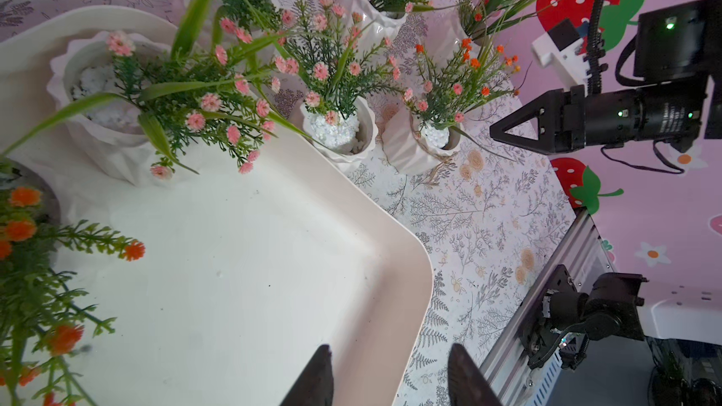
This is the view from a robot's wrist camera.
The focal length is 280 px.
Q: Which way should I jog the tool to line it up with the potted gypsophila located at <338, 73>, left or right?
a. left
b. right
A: a
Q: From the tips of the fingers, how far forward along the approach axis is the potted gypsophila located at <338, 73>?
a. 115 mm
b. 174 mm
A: b
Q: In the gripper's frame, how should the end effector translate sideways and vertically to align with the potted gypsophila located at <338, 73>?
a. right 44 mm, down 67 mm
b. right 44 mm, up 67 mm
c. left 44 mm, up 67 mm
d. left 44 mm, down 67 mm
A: c
